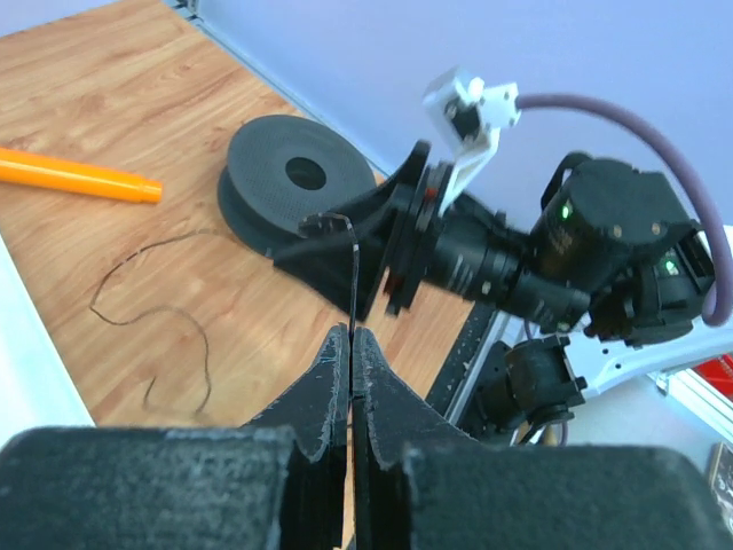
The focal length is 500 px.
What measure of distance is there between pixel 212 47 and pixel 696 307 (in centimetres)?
74.9

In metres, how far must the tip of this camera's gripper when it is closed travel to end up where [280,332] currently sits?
0.43

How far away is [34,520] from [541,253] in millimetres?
289

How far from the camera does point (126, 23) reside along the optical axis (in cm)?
72.3

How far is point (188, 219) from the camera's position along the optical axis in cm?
59.5

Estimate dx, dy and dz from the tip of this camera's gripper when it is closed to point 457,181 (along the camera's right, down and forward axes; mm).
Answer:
(59, -75, 151)

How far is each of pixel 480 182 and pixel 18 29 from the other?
26.95 inches

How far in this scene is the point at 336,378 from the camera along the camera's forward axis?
102 millimetres

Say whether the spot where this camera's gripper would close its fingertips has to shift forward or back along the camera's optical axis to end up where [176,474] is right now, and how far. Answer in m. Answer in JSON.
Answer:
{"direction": "back", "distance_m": 0.116}

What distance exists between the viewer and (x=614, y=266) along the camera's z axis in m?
0.27

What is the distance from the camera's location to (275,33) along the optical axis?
2.691 feet

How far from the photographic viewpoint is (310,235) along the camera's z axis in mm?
381

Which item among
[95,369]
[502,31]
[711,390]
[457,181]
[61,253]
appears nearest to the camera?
[457,181]

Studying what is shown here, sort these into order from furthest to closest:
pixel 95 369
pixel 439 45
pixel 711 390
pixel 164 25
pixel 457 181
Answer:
pixel 711 390 → pixel 164 25 → pixel 439 45 → pixel 95 369 → pixel 457 181

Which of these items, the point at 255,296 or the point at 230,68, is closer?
the point at 255,296

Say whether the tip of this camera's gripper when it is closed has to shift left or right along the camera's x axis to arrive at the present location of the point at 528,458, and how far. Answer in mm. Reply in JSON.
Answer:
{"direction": "right", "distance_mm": 16}

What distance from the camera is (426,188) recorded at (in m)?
0.30

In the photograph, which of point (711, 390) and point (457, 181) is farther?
point (711, 390)

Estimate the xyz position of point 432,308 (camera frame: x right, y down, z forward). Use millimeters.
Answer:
(91, 47, 689)

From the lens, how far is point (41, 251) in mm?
500

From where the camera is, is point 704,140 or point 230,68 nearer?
point 704,140

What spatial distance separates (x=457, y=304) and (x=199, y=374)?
1.222 feet

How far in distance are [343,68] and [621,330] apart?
25.19 inches

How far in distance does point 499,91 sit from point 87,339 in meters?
0.43

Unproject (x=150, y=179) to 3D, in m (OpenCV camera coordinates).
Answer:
(-0.266, -0.117, 0.602)

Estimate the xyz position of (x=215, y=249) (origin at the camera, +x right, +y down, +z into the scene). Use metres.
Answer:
(-0.181, -0.031, 0.591)

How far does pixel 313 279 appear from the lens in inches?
13.65
